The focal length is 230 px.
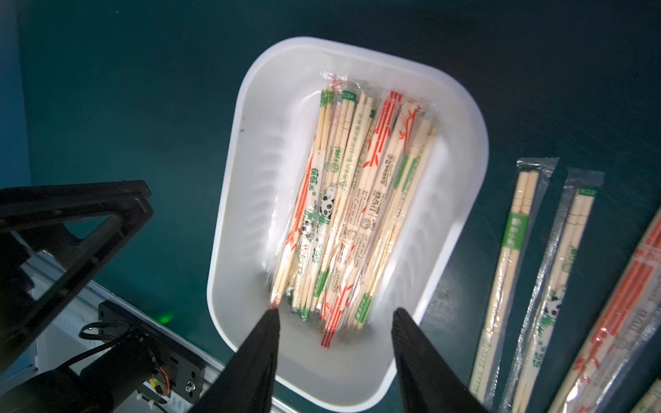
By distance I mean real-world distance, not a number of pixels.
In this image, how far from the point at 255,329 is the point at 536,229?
20.9cm

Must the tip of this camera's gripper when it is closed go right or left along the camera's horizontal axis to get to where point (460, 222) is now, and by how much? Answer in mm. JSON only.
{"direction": "right", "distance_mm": 74}

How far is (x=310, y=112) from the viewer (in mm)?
209

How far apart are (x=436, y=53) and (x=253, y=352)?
0.21 metres

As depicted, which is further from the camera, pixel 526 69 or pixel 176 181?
pixel 176 181

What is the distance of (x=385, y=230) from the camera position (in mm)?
190

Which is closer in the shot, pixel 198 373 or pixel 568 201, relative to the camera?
pixel 568 201

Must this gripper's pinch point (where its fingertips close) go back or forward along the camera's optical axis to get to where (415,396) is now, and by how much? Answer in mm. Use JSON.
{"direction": "back", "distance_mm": 17}

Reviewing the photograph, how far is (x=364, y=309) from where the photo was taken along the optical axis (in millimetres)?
213

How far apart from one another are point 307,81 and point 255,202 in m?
0.11

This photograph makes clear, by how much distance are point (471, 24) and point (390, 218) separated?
0.14m

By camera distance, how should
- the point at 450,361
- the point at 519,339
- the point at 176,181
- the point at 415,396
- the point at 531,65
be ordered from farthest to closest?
the point at 176,181 → the point at 450,361 → the point at 519,339 → the point at 531,65 → the point at 415,396

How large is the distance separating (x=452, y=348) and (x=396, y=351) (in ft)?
0.54

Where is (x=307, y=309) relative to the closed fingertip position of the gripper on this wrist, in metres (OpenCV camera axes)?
(-0.022, 0.051, 0.131)

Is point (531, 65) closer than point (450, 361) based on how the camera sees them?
Yes

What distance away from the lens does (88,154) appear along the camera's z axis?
0.31 m

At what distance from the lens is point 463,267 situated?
7.78 inches

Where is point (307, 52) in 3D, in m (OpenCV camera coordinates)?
(-0.015, -0.091, 0.156)

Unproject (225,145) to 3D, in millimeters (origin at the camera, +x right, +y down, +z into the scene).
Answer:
(-110, -52, 245)

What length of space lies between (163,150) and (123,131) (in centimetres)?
6.7

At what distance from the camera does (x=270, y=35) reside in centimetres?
21.1

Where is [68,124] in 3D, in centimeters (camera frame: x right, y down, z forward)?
(-35.5, -9.2, 31.3)

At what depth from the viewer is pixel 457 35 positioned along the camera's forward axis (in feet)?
0.56

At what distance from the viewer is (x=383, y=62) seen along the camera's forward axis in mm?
138

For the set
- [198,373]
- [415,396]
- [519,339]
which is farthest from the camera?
[198,373]

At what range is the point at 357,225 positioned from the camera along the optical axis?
19.7cm

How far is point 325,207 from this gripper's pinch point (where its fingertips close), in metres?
0.12
